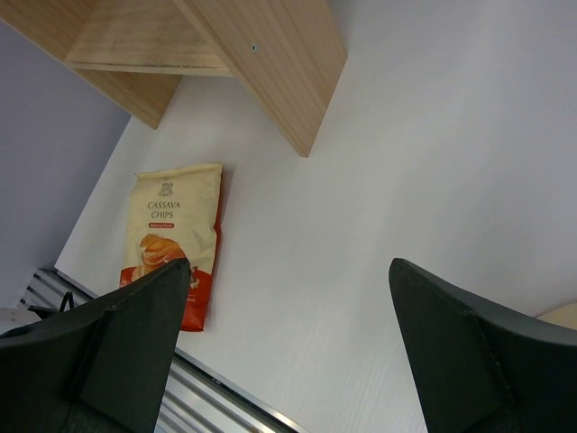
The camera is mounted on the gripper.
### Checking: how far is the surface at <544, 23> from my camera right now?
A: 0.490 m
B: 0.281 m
A: 0.490 m

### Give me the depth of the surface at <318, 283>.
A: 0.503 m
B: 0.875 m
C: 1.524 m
A: 0.503 m

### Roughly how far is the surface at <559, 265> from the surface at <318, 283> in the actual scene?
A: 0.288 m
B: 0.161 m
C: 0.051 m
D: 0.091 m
A: 0.288 m

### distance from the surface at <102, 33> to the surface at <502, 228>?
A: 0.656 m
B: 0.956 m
A: 0.656 m

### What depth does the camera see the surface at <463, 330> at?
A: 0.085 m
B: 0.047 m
A: 0.085 m

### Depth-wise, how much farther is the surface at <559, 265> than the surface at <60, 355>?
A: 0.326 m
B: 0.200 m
A: 0.326 m

